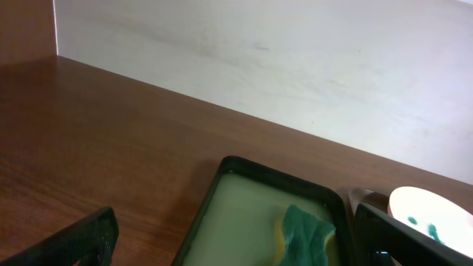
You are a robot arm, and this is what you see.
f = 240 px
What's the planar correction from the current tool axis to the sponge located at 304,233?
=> 8.1cm to the right, 16.7cm down.
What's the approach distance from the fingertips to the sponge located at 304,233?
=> About 14.0cm.
